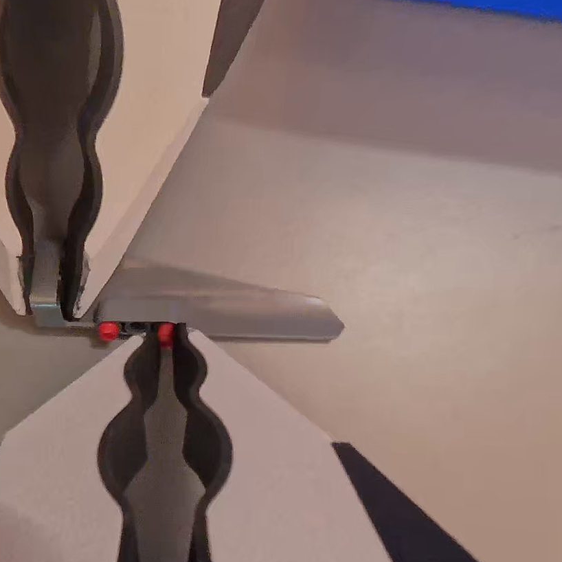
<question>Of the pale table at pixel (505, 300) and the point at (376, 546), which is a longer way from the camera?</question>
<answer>the pale table at pixel (505, 300)</answer>
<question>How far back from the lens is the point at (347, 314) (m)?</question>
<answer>~0.169 m</answer>
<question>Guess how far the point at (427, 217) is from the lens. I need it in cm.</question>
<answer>~18.1 cm</answer>
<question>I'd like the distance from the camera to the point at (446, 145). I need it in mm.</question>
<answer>~187 mm</answer>
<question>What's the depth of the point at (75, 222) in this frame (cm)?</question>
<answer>~13.4 cm</answer>
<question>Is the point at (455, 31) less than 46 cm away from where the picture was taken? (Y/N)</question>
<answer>Y</answer>
